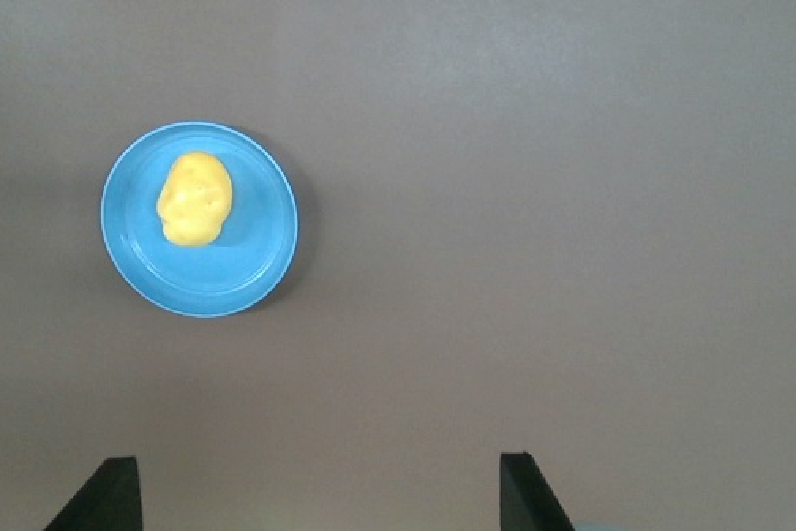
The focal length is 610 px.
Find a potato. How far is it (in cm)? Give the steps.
Position in the image: (195, 199)
Edges: (175, 244), (215, 157)
Apparent size = √((215 - 175)² + (244 - 157)²) = 96 px
Actual size ≈ 9.3 cm
Distance = focal length × actual size / apparent size = 610 × 9.3 / 96 = 59.1 cm
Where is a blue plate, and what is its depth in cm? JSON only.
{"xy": [255, 264], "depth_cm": 63.1}
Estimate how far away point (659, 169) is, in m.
0.603
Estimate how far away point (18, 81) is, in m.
0.605
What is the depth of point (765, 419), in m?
0.656
